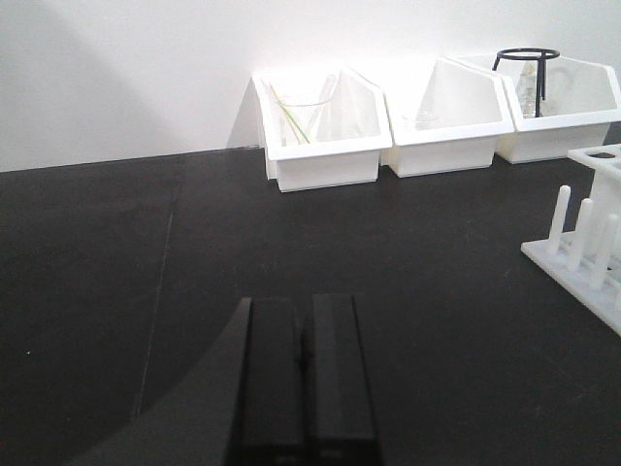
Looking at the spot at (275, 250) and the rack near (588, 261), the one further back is the spot at (275, 250).
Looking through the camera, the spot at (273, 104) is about 60.9 centimeters away.
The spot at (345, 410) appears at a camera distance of 7.7 centimeters.
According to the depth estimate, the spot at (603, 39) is 82.0 centimeters from the camera.
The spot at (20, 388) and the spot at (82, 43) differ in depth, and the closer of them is the spot at (20, 388).
